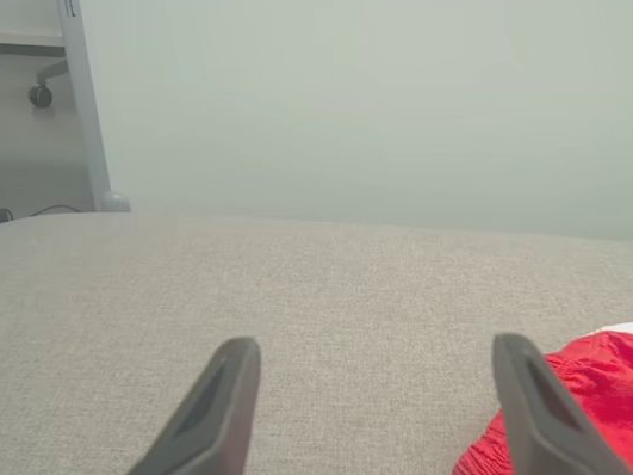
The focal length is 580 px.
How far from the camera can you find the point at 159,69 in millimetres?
804

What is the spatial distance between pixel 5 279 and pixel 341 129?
479 mm

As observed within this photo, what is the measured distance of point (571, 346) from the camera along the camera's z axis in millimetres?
261

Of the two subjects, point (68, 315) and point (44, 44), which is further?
point (44, 44)

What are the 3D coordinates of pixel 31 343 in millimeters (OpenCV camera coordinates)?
(-168, 64, 361)

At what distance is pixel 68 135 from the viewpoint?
2.00 meters

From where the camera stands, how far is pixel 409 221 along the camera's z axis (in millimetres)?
851

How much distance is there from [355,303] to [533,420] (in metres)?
0.31

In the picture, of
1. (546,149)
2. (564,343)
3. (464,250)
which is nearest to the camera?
(564,343)

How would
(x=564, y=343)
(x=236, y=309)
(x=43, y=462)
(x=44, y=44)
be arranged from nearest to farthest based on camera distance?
(x=43, y=462) → (x=564, y=343) → (x=236, y=309) → (x=44, y=44)

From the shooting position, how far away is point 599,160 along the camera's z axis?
0.78 metres

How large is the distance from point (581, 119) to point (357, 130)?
0.29 metres

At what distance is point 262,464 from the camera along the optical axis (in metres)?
0.27

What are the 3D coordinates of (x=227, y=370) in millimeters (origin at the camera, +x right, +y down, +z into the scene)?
(-14, 21, 93)

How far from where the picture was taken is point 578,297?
0.40m

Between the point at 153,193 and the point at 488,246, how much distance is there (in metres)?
0.56

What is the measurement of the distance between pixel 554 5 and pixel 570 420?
2.405ft

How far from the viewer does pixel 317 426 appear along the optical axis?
0.29 m

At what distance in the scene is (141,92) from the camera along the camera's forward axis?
821 mm

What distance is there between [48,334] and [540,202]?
663mm

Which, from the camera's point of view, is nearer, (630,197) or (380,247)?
(380,247)

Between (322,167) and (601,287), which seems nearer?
(601,287)

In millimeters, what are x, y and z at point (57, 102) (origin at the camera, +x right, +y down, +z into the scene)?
(-923, -478, 2292)
